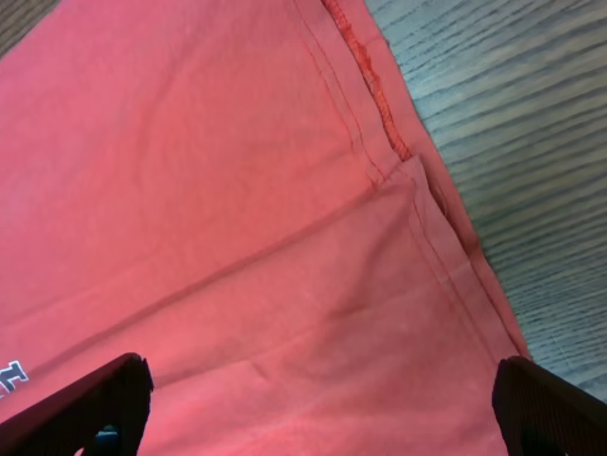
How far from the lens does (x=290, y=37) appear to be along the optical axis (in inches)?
8.43

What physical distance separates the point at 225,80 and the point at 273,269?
0.110m

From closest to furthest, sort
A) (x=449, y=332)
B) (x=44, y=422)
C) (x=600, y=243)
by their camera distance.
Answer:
(x=44, y=422) → (x=600, y=243) → (x=449, y=332)

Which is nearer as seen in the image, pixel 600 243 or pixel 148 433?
pixel 600 243

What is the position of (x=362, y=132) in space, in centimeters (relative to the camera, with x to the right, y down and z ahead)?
(3.1, -5.0, 21.2)

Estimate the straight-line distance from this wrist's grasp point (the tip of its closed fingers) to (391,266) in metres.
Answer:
0.135

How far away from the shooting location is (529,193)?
0.193 meters

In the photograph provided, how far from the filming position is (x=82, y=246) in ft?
0.932

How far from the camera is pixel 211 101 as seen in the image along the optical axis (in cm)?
23.5

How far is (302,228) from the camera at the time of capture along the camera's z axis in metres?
0.233

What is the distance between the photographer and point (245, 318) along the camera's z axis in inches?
10.08

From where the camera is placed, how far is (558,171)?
0.188m

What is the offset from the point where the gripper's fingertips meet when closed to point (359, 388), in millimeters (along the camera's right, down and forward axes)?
(30, 60, 147)

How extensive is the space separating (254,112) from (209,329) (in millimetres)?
139

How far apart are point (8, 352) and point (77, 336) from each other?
7.5cm

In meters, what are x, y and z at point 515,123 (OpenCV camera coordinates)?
(0.101, -0.050, 0.190)

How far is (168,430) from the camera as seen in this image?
0.965ft

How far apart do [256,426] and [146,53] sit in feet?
0.789

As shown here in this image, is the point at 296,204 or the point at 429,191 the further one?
the point at 296,204

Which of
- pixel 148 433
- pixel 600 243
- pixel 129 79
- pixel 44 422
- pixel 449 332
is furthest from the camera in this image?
pixel 148 433

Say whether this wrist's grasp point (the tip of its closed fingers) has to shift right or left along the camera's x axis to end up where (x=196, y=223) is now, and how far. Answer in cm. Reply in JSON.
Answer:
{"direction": "left", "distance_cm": 6.9}

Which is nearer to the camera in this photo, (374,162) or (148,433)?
(374,162)

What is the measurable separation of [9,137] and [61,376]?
0.582 ft

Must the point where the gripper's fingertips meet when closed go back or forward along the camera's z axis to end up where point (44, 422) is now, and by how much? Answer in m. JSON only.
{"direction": "back", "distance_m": 0.031}

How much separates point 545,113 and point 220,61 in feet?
0.554

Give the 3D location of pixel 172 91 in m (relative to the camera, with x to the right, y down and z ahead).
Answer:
(-0.076, -0.079, 0.241)

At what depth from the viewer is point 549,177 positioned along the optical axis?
18.9 cm
